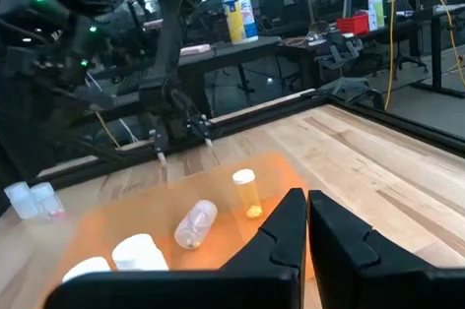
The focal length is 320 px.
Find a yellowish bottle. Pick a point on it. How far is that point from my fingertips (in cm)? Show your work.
Where the fingertips would meet: pixel (311, 200), depth ≈ 10.9 cm
Yellowish bottle: pixel (244, 176), depth ≈ 40.3 cm
Ahead = object depth - fingertip depth = 40.3 - 10.9 = 29.4 cm
Right of the fingertips ≈ -5.5 cm
Down from the fingertips ≈ 1.9 cm
Straight-line distance = √(ahead² + right² + down²) = √(29.4² + (-5.5)² + 1.9²) = 30.0 cm
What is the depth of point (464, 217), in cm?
34.5
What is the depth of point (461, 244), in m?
0.31
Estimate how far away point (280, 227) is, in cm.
7.4
